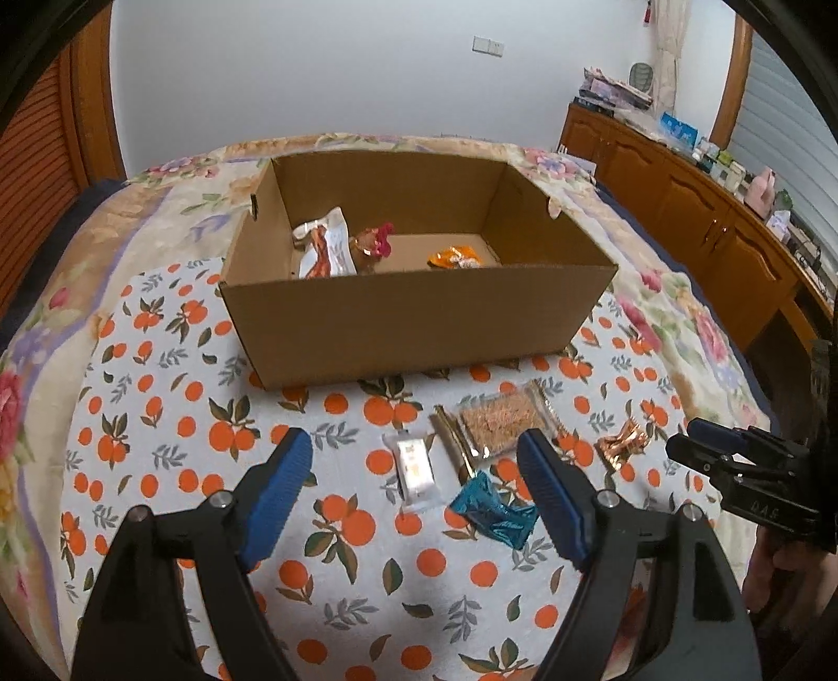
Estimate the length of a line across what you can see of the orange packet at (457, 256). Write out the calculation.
Physical span ≈ 6.4 cm
Edges: (428, 258), (478, 256)
Span in the image = √((478 − 428)² + (258 − 256)²) = 50 px
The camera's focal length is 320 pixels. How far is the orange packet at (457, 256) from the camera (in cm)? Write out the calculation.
Distance = focal length × physical span ÷ span in the image = 320 × 6.4 ÷ 50 = 41.0 cm
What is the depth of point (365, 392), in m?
0.274
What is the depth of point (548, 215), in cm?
31.6
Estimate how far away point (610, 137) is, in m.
1.182
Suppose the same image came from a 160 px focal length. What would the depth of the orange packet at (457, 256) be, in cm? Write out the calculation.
Distance = focal length × physical span ÷ span in the image = 160 × 6.4 ÷ 50 = 20.5 cm
